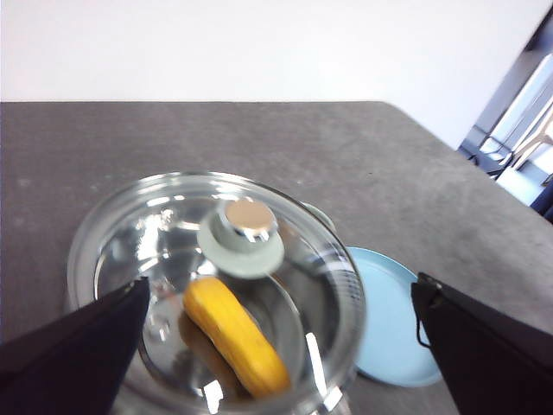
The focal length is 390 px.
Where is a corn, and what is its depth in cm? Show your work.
Pixel: (236, 333)
Edge pixels: (218, 350), (254, 322)
Span in the image = √((254 − 218)² + (350 − 322)²) = 46 px
True span ≈ 4.1 cm
Depth = focal length × true span ÷ span in the image = 390 × 4.1 ÷ 46 = 34.8 cm
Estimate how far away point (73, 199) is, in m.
0.519
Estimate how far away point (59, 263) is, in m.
0.445
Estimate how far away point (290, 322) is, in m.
0.418
